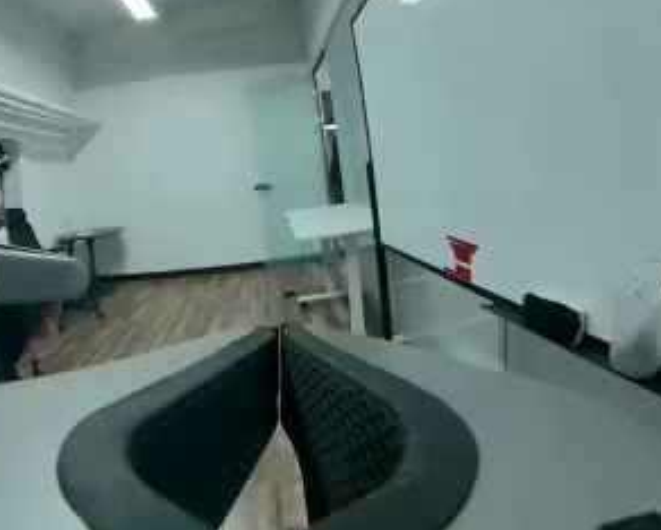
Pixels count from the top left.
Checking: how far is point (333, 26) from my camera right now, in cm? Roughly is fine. ~238 centimetres.
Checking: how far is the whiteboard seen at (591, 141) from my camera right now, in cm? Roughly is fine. ~40 centimetres.
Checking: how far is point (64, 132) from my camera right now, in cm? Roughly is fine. ~305 centimetres.
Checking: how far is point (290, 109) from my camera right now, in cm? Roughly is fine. ~368 centimetres.
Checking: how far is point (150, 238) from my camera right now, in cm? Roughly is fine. ~381 centimetres.
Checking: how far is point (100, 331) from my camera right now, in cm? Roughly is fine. ~265 centimetres.
